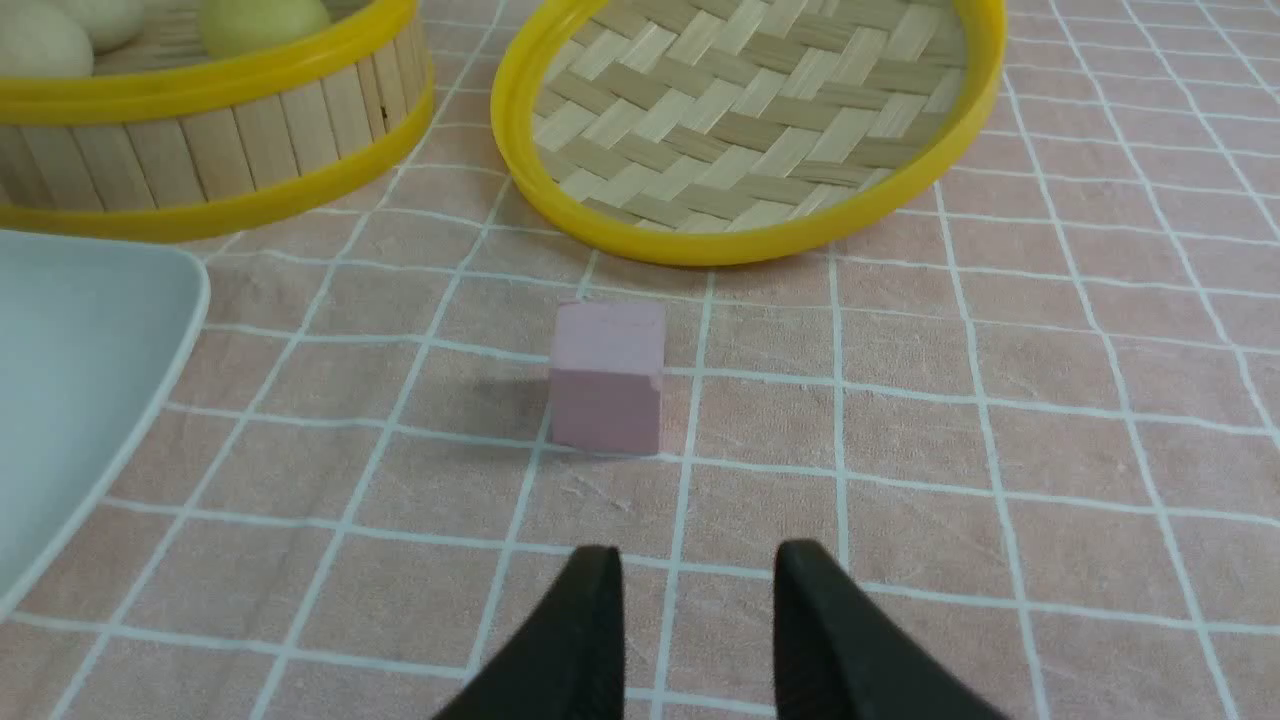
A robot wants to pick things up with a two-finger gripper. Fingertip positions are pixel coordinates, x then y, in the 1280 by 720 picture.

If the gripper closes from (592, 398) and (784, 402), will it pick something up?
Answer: No

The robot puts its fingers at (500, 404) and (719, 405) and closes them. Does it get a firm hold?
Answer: Yes

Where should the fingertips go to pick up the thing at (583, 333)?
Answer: [[523, 396], [697, 400]]

